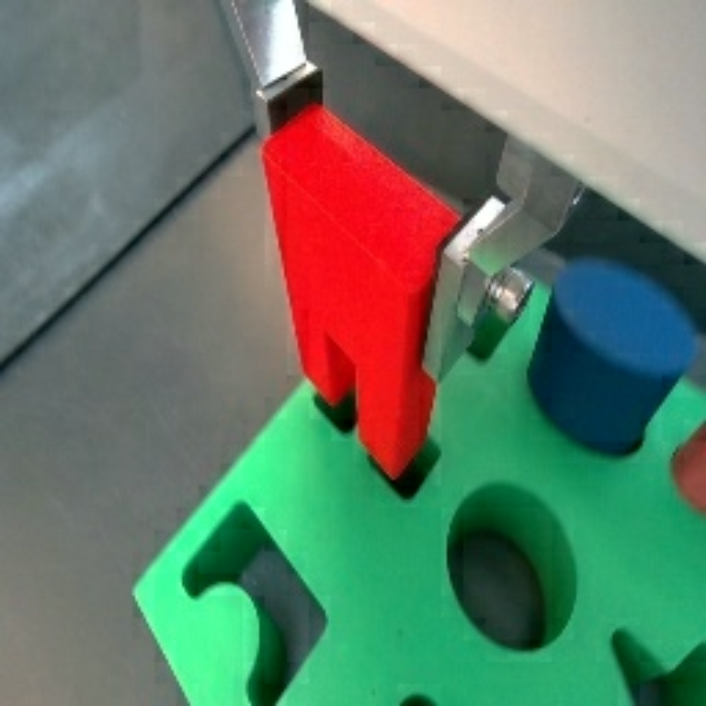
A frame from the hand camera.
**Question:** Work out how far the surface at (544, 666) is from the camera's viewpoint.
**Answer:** Roughly 16 centimeters.

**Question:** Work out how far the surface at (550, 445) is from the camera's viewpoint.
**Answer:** Roughly 20 centimeters.

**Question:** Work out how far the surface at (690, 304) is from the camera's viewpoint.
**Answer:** Roughly 27 centimeters.

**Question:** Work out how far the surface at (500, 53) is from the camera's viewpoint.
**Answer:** Roughly 7 centimeters.

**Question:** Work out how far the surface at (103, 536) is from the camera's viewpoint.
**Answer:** Roughly 26 centimeters.

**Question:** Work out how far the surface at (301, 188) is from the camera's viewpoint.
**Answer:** Roughly 13 centimeters.

